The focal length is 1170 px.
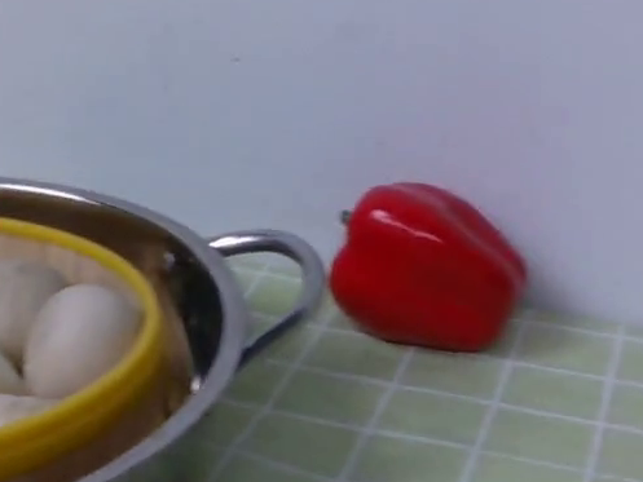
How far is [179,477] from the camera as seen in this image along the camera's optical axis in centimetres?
38.5

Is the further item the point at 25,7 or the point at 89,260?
the point at 25,7

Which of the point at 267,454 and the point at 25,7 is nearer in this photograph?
the point at 267,454

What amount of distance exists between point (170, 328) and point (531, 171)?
189mm

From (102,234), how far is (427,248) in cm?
13.2

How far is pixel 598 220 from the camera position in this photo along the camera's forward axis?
1.720 feet

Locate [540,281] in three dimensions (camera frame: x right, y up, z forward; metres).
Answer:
(0.103, -0.019, 0.548)

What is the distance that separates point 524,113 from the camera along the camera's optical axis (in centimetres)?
51.1

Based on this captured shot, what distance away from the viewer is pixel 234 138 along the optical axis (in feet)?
1.850

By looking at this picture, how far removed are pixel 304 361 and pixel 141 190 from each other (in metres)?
0.145

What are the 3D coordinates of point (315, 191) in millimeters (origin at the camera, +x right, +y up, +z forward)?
(-3, 23, 564)

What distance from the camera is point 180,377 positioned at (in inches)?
15.81

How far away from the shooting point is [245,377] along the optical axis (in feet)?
1.613

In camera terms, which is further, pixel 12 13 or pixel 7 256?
pixel 12 13

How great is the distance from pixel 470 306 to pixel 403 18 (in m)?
0.126

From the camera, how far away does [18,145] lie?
0.605 m

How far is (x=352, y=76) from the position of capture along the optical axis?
0.529 m

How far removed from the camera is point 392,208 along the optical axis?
0.488 metres

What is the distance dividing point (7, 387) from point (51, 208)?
4.24 inches

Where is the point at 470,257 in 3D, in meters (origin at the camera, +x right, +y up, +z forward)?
(0.062, -0.007, 0.490)

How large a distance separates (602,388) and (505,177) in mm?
106
